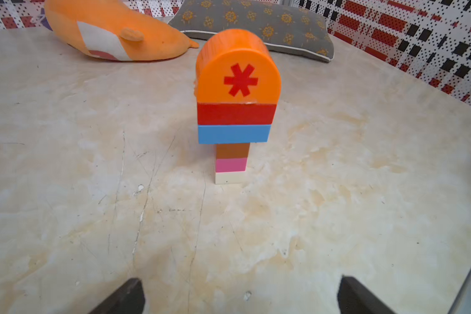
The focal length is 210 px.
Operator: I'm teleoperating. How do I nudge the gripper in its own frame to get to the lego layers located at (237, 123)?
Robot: 0.002 metres to the left, then 0.041 metres up, then 0.109 metres forward.
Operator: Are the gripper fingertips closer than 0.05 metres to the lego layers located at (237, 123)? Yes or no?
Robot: No.
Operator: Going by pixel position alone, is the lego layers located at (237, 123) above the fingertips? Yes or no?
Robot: Yes.
